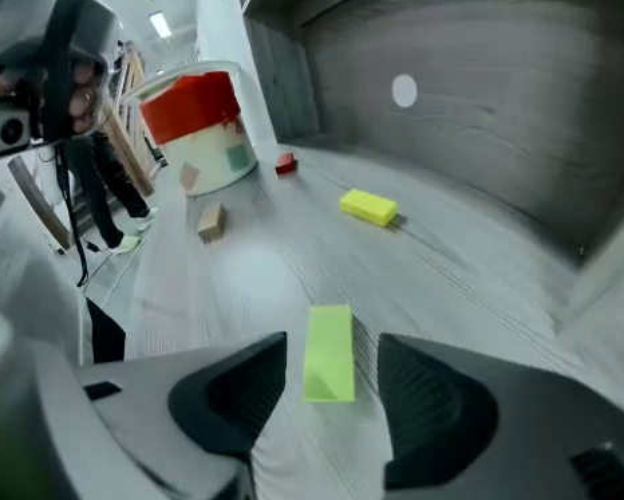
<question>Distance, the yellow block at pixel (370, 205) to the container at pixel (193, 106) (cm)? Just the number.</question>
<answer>32</answer>
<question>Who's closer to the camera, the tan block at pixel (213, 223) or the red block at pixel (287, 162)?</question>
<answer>tan block</answer>
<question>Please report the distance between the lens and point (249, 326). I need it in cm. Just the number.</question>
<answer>16</answer>
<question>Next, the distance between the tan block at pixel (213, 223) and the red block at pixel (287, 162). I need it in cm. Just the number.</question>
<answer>17</answer>
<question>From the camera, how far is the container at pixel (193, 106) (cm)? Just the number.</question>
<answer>26</answer>
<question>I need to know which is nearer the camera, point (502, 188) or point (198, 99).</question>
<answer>point (502, 188)</answer>
